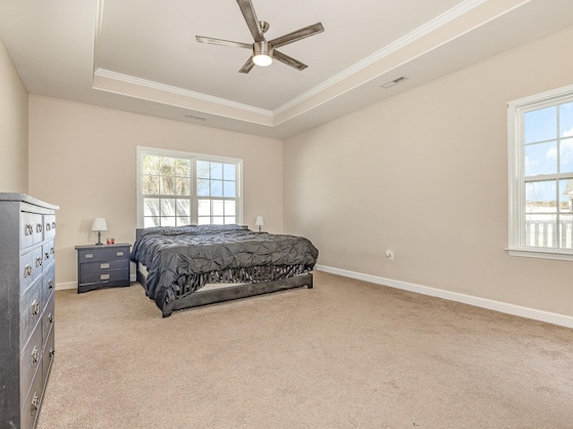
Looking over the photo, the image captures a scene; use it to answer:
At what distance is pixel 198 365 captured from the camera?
2.10 m

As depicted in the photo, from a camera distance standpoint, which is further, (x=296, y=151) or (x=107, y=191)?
(x=296, y=151)

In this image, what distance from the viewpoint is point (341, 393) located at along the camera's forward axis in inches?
67.9

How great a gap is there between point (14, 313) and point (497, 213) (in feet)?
12.4

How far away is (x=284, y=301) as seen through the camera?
3533 millimetres

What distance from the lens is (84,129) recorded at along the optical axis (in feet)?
15.0

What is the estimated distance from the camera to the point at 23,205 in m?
1.19

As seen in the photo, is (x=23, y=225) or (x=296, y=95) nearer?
(x=23, y=225)

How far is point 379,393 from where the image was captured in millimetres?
1716

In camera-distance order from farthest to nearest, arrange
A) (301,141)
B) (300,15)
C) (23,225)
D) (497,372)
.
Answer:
(301,141)
(300,15)
(497,372)
(23,225)

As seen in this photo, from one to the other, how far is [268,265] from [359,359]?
1799 mm

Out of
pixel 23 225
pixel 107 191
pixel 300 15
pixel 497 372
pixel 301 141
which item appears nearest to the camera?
pixel 23 225

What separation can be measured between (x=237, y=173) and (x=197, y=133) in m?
1.03

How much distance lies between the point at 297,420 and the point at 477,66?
12.4 feet

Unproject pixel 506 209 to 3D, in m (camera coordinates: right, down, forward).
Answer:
(2.27, -0.05, 3.05)

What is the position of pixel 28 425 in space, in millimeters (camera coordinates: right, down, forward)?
(-1050, 860, 1276)

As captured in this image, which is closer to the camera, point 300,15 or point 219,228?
point 300,15

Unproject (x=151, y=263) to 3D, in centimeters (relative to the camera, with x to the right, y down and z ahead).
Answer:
(-144, 53, 331)

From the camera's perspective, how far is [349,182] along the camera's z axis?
494cm

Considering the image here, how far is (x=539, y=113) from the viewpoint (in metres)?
2.91

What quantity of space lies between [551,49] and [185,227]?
195 inches

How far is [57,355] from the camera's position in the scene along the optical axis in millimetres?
2255

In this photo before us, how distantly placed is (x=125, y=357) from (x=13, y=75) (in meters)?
3.30
